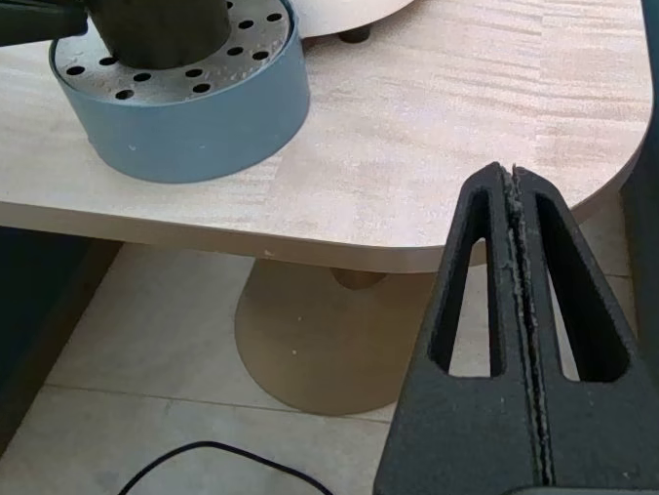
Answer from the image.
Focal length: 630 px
### Which of the tray at (202,125) and point (22,100) is at the front, depth-wise?
A: the tray at (202,125)
B: point (22,100)
A

### What distance separates point (376,369) from the camera?
A: 73.9 inches
B: 42.3 inches
C: 225.2 inches
D: 129.0 inches
B

### is point (327,140) closer than 10 inches to the camera
A: No
B: Yes
A

### Work out how far point (196,224) is from the camera's viewpoint.
A: 12.6 inches
B: 18.1 inches
C: 8.8 inches
D: 26.0 inches
A

### Any idea how far point (265,184) is from the tray at (202,125)?
A: 16.8 inches
B: 3.6 inches
C: 7.8 inches
D: 1.7 inches
D

### Find the depth of point (98,100).
A: 12.1 inches
B: 7.0 inches
A

